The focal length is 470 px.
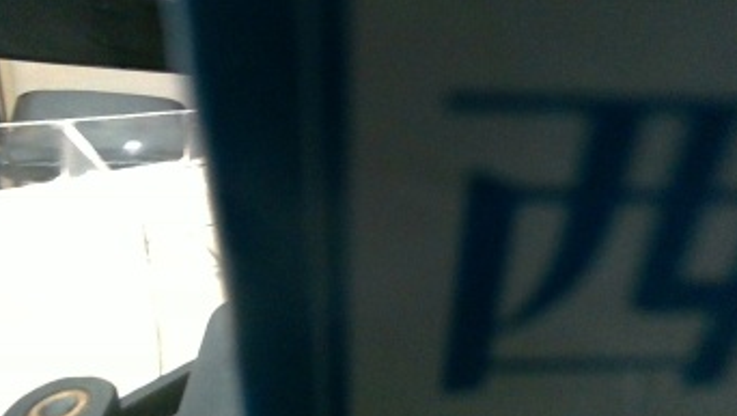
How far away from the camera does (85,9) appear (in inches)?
32.01

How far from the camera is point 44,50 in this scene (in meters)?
0.850

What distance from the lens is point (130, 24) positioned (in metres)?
0.867

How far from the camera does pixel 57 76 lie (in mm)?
1162

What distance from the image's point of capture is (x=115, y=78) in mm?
1242

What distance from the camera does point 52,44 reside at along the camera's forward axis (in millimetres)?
845

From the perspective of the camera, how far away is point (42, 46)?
2.758ft

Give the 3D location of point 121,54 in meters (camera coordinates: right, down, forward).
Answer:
(-0.487, -0.302, 0.913)

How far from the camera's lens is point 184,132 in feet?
1.109

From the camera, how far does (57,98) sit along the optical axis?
1125 mm

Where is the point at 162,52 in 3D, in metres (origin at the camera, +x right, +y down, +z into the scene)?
(-0.419, -0.316, 0.943)
